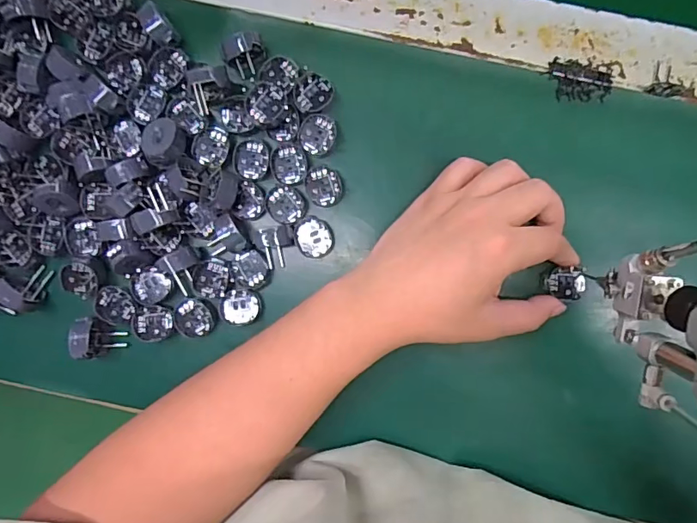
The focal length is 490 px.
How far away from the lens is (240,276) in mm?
346

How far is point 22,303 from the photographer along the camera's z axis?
1.148 feet

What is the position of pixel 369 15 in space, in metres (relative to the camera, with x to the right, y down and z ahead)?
(0.015, -0.173, 0.341)

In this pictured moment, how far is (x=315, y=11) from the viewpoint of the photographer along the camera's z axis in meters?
0.344

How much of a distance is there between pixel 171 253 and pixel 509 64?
0.882 ft

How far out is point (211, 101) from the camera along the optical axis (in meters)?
0.341

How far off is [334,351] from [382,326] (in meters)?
0.032

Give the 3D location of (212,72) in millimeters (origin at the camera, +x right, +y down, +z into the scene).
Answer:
(-86, -120, 315)

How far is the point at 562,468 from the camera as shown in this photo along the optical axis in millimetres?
346

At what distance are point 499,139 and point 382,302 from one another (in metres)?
0.148

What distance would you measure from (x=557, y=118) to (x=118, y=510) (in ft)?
1.230

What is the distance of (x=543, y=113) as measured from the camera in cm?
33.5

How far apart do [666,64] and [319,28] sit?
24.3 centimetres

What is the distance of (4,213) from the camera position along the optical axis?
1.156ft

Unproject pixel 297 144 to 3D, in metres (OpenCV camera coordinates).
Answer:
(-0.035, -0.081, 0.340)

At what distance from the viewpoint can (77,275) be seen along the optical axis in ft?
1.143

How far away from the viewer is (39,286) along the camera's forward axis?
1.186 ft

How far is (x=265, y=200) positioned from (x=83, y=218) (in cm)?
12.9
